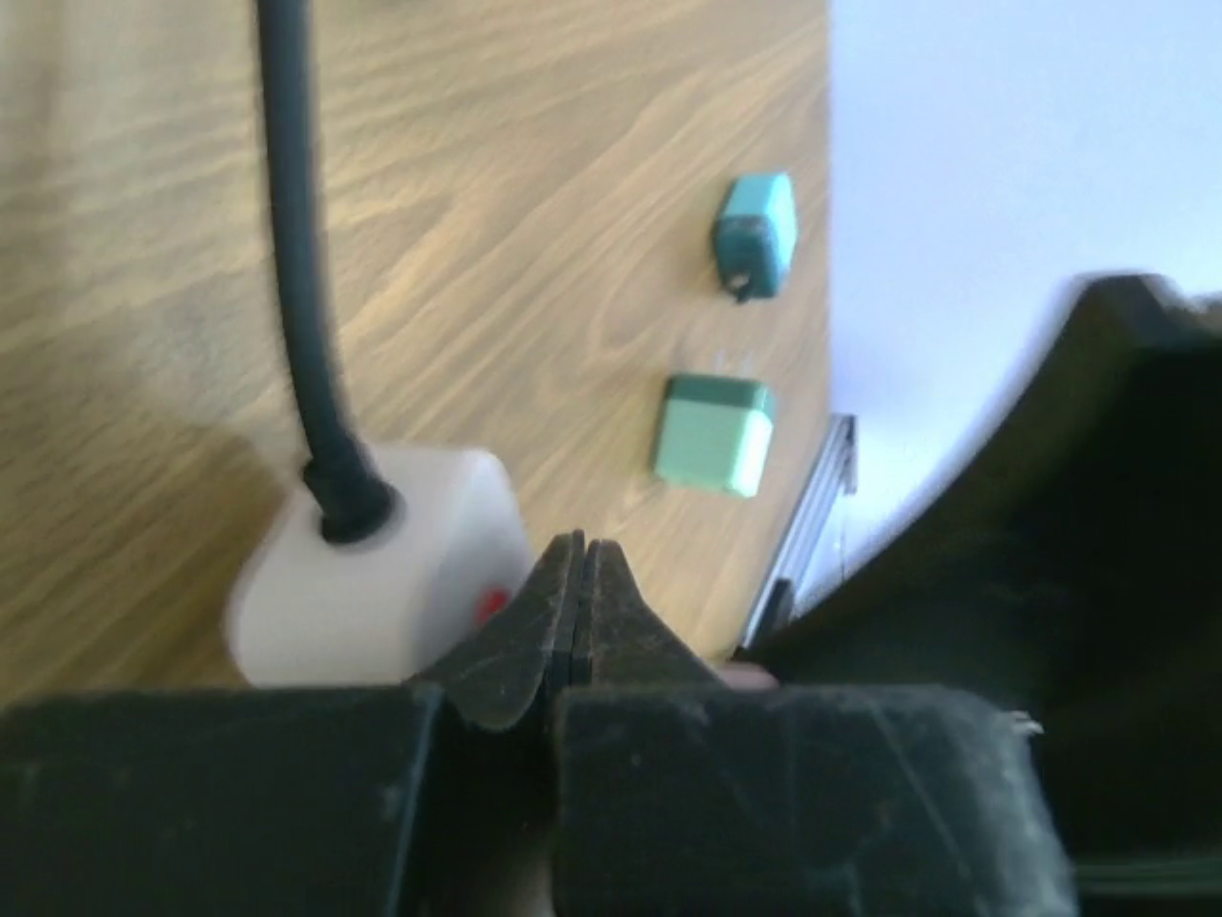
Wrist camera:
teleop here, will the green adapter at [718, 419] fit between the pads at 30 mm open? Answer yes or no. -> no
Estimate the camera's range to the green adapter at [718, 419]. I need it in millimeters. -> The camera sees the green adapter at [718, 419] at a depth of 300 mm.
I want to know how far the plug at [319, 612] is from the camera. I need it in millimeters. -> The plug at [319, 612] lies at roughly 105 mm from the camera.
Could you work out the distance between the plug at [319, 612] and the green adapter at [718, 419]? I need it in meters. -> Taking depth into account, the plug at [319, 612] and the green adapter at [718, 419] are 0.215 m apart.
